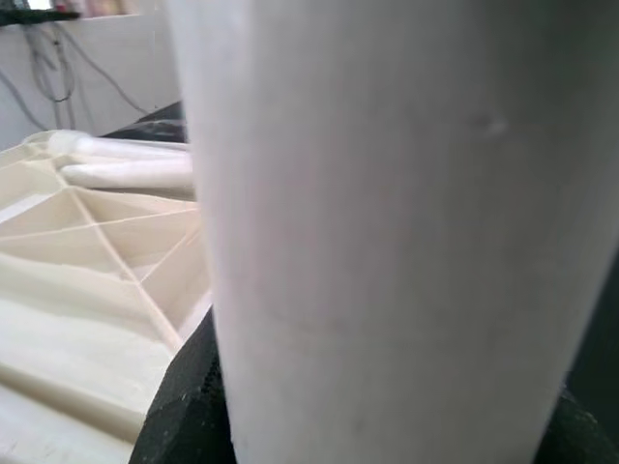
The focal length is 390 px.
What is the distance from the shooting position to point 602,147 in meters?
0.045

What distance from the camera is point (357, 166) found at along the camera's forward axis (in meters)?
0.045

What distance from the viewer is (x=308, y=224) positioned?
0.049 metres

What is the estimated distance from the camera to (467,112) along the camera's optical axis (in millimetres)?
42

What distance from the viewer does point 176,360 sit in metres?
0.069

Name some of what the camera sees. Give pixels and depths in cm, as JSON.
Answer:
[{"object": "white tube", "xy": [387, 243], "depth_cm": 4.7}]

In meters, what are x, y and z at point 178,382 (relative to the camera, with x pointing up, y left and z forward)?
(-0.025, 0.022, 0.064)

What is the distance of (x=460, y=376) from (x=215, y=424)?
0.123ft

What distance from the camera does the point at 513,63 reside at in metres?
0.040

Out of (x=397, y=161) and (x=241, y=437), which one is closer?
(x=397, y=161)

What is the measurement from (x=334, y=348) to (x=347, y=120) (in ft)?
0.099

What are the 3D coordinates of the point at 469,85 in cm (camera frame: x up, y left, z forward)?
(1.5, -1.6, 4.1)

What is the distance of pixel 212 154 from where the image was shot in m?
0.051

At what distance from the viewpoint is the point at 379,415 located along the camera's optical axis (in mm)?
57

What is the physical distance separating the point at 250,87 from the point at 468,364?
46 millimetres

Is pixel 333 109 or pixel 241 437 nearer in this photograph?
pixel 333 109

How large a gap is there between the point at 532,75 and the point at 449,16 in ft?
0.035
